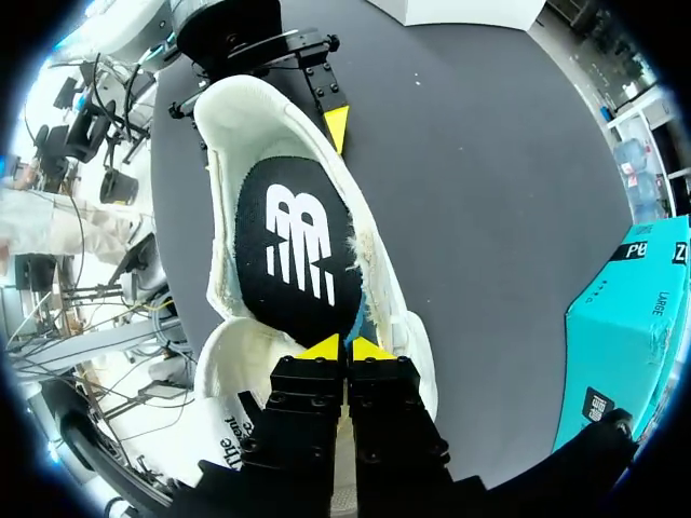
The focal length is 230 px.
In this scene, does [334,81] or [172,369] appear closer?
[334,81]

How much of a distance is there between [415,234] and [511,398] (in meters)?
0.22

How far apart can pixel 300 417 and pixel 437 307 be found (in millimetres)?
150

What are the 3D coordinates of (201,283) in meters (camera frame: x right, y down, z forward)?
(-0.153, 0.030, 0.203)

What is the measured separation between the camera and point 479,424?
17.0 centimetres

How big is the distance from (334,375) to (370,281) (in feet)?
0.14

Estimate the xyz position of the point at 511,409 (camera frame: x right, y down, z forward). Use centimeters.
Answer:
(19.1, 18.1, 16.6)

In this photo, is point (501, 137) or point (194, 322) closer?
point (501, 137)

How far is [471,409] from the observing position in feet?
0.56

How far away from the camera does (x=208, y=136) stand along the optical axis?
0.327ft

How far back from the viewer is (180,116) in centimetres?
12.8

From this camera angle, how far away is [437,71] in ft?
0.59

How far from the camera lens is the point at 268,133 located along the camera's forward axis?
4.74 inches

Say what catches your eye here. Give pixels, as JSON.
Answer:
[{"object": "black insole", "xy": [296, 247]}]

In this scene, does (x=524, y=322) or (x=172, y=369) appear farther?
(x=172, y=369)

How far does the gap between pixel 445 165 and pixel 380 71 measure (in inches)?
5.08

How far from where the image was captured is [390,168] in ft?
0.61

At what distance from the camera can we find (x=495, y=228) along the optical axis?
0.17 metres
